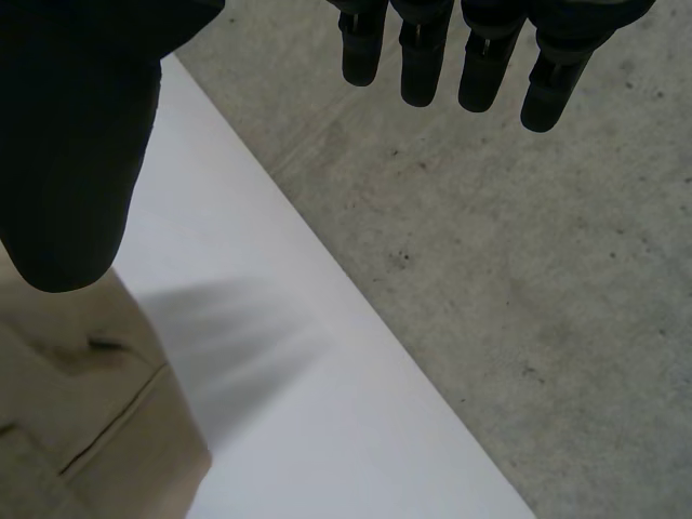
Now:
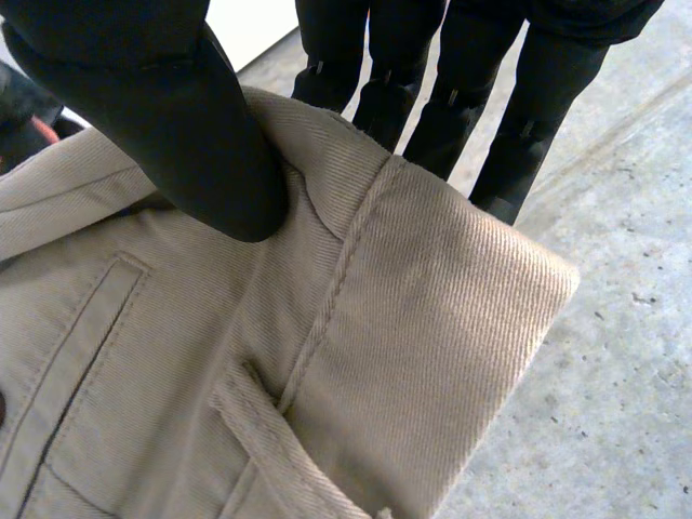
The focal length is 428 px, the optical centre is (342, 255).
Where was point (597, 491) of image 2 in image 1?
[666, 147]
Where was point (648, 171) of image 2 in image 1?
out of view
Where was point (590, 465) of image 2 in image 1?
[663, 124]
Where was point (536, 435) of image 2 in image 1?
[608, 103]
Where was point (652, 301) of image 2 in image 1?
out of view
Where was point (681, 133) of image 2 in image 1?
out of view
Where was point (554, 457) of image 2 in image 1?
[624, 123]
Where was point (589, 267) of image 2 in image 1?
out of view
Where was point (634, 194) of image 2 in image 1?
out of view
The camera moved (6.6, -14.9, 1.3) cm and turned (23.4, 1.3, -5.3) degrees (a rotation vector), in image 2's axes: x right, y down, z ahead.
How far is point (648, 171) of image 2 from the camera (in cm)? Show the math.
In image 1: out of view, so can't triangulate
Estimated depth ≈ 56.2 cm
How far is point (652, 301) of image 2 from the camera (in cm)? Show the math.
In image 1: out of view, so can't triangulate
Estimated depth ≈ 50.8 cm
